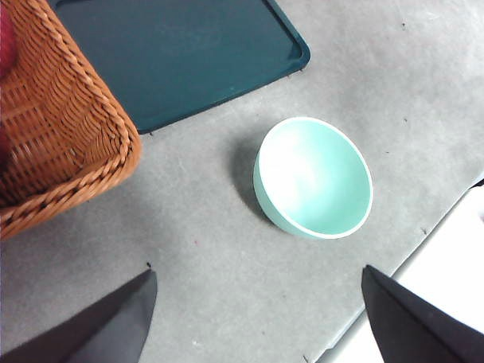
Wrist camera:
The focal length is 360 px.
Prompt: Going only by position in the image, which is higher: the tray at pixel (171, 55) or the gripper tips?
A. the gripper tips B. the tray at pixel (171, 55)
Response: B. the tray at pixel (171, 55)

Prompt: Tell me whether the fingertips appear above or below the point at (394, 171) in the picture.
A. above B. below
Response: B. below

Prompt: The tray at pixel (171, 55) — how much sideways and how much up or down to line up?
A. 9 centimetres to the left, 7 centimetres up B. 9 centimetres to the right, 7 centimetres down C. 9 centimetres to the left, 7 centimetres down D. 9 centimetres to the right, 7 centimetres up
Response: A. 9 centimetres to the left, 7 centimetres up

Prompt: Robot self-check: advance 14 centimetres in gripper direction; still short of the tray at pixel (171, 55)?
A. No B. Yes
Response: B. Yes

